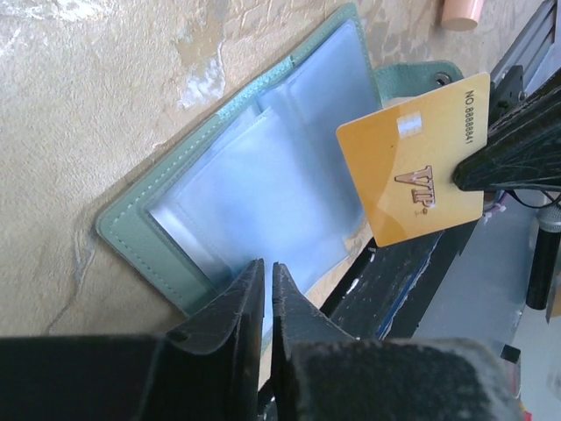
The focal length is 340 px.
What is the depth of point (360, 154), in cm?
13.8
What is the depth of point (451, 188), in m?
0.151
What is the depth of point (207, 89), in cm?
12.7
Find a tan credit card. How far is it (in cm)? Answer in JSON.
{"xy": [404, 149], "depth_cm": 13.6}
